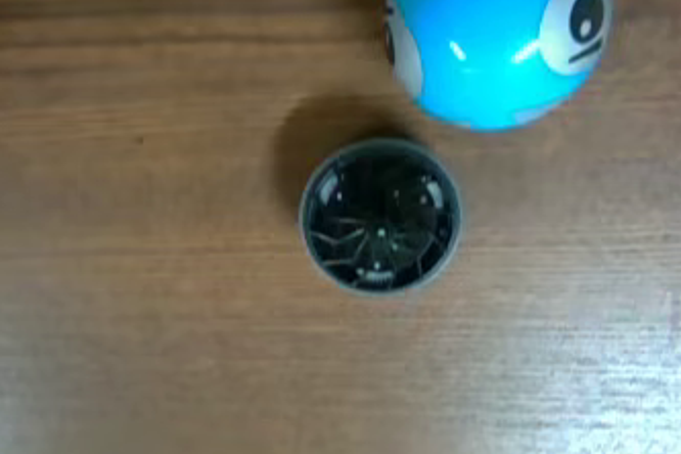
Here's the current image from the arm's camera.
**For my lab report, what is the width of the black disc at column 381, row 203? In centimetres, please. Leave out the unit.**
5.1

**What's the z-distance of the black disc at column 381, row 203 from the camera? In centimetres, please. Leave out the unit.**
21.1

